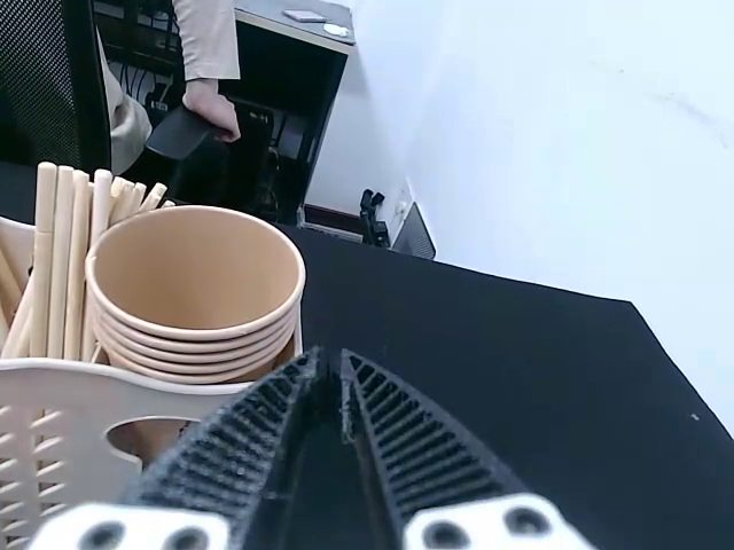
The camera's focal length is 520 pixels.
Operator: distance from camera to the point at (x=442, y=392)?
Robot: Roughly 454mm.
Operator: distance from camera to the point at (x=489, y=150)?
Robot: Roughly 1226mm.
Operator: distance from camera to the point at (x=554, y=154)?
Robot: Roughly 1001mm.
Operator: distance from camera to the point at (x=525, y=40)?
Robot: Roughly 1138mm.
